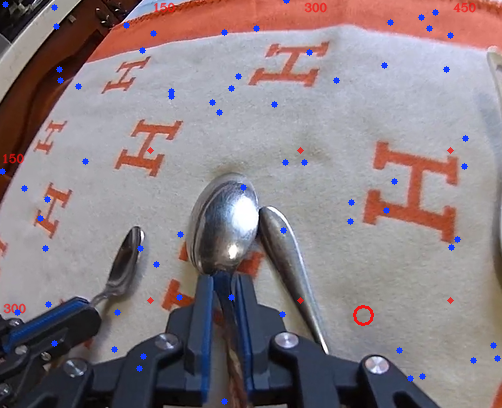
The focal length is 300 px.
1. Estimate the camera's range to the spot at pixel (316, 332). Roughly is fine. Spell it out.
One hundred fourteen millimetres.
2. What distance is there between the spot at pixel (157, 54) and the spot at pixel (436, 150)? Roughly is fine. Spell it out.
Two hundred fifty-one millimetres.
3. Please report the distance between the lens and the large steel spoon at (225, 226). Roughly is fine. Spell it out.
One hundred thirty-eight millimetres.
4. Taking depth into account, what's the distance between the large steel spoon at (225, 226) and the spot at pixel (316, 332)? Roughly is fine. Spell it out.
Sixty-three millimetres.
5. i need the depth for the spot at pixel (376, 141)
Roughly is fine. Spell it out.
One hundred forty-two millimetres.
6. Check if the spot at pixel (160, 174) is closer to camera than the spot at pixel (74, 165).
Yes.
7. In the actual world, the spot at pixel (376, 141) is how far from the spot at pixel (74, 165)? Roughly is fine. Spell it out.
Two hundred thirty-six millimetres.
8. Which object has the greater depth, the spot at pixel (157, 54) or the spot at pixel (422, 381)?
The spot at pixel (157, 54).
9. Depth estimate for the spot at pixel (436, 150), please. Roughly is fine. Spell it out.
One hundred twenty-eight millimetres.
